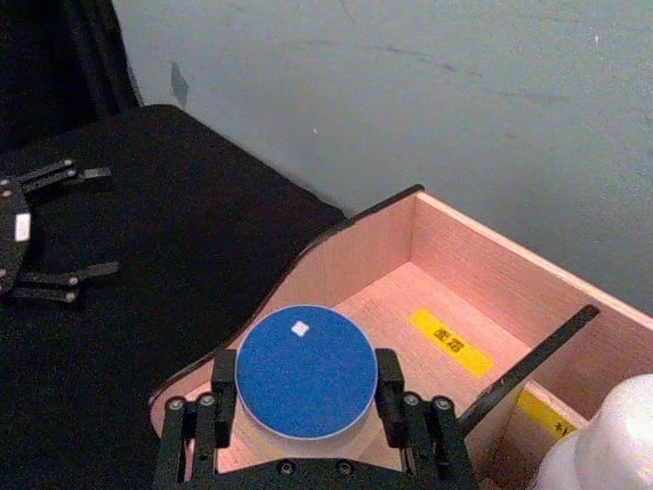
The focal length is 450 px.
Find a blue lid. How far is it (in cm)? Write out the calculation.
Pixel: (306, 375)
Endpoints: (235, 372), (377, 372)
Apparent size = 377 − 235 = 142 px
True size ≈ 4.7 cm
Distance = focal length × true size / apparent size = 450 × 4.7 / 142 = 14.9 cm
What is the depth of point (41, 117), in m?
0.818
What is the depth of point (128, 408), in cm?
32.2
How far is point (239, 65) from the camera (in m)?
0.532
